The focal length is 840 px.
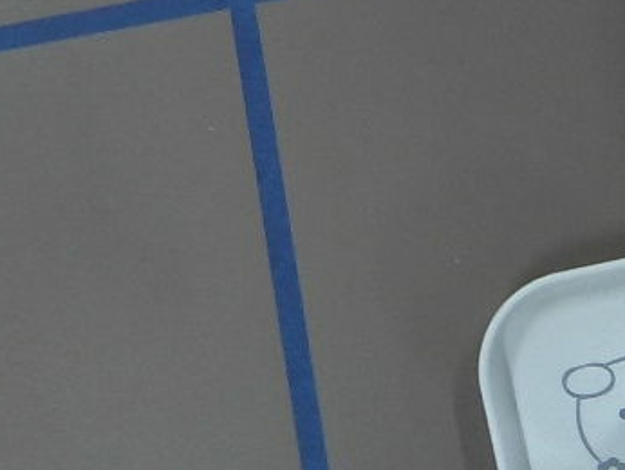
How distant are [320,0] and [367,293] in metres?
0.112

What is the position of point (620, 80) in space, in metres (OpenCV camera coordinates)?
(0.113, -0.057, 0.297)

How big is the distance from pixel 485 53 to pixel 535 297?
9.2 cm

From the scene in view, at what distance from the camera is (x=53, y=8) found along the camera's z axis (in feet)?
1.084

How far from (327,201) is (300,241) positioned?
1.8 centimetres

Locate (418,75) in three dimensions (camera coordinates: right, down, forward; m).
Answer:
(0.039, -0.060, 0.309)

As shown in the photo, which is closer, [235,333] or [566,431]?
[566,431]

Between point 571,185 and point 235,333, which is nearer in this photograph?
point 571,185

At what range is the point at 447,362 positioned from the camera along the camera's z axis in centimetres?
30.9

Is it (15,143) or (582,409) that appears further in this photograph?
(15,143)

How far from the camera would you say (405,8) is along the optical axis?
309 millimetres

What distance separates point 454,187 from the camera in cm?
30.7

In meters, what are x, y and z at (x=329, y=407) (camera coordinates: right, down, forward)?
(0.007, 0.063, 0.316)

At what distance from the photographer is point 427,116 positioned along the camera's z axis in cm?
30.9

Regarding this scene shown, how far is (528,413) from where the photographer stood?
0.994 ft

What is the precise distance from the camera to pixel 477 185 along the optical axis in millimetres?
306

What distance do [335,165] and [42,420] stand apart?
144 mm

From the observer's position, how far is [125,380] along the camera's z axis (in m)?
0.328

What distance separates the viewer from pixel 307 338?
31.7 cm

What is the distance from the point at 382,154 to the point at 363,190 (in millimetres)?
15

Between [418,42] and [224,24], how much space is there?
2.91 inches
